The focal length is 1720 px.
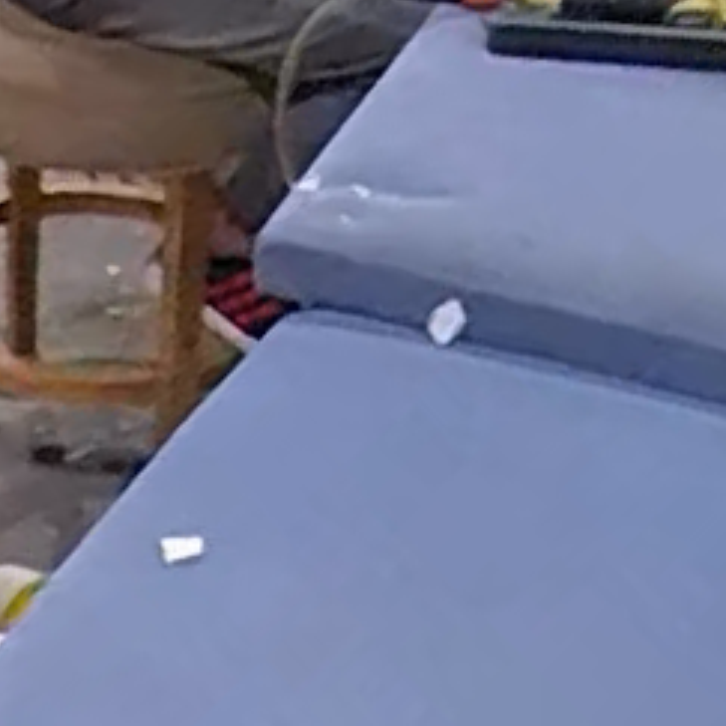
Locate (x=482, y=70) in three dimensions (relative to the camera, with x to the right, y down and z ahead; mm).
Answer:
(85, -210, 1241)

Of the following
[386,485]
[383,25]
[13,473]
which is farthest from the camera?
[13,473]

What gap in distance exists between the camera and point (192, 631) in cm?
75.7

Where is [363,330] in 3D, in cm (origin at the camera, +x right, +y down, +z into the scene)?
(0.0, -1.8, 96.8)

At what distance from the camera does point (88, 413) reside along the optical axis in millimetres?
2112

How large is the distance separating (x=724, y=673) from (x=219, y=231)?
1.135 meters

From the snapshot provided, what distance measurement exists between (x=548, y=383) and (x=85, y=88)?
0.910 meters

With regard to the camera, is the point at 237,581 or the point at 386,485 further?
the point at 386,485

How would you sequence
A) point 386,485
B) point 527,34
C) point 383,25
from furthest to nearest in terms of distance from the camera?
point 383,25 > point 527,34 > point 386,485

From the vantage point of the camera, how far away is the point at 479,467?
89.4 cm

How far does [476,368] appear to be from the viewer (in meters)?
0.947

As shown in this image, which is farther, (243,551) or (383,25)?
(383,25)

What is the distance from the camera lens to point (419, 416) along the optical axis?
0.924 meters

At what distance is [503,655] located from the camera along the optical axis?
31.05 inches

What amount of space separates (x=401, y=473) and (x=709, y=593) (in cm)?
16.2

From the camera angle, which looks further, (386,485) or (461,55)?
(461,55)

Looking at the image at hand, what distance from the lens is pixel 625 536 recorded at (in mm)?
858

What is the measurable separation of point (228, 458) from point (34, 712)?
0.657 ft

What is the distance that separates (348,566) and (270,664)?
85 mm

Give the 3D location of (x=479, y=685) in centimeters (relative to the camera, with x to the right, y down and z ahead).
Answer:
(5.0, 14.0, 76.7)

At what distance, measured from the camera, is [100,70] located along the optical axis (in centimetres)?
165.3

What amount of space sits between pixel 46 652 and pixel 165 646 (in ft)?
0.176

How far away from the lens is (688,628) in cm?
81.2
